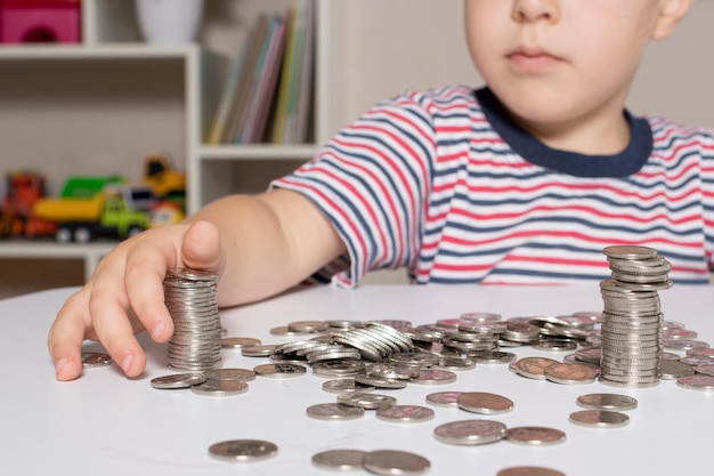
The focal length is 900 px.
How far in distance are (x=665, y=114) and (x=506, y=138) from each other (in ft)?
4.23

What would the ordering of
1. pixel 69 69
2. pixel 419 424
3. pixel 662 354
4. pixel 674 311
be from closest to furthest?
pixel 419 424 < pixel 662 354 < pixel 674 311 < pixel 69 69

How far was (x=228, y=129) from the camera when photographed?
2.34 m

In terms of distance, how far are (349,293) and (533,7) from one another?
1.51 feet

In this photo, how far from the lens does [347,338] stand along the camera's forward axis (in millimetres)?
632

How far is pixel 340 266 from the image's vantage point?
3.80 ft

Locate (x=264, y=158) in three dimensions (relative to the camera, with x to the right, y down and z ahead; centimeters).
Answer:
(-25, -22, 247)

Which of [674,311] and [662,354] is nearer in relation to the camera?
[662,354]

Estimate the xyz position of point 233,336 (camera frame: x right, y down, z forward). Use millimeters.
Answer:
(-102, 81, 743)

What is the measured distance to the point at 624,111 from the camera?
4.68 feet

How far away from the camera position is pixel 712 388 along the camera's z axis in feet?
1.81

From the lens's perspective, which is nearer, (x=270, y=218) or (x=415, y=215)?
(x=270, y=218)

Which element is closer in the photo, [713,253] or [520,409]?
[520,409]

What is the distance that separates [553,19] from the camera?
1.18 m

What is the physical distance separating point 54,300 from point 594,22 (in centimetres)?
77

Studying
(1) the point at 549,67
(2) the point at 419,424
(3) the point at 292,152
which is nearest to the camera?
(2) the point at 419,424

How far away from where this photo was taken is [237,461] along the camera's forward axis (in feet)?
1.33

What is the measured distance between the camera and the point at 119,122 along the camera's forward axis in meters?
2.68

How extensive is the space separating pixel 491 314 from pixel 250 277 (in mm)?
237

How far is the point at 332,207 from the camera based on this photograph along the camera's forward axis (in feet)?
3.61

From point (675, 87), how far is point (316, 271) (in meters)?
1.65

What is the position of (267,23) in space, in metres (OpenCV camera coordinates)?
(-0.23, -0.55, 2.30)

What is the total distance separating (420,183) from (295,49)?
114 centimetres
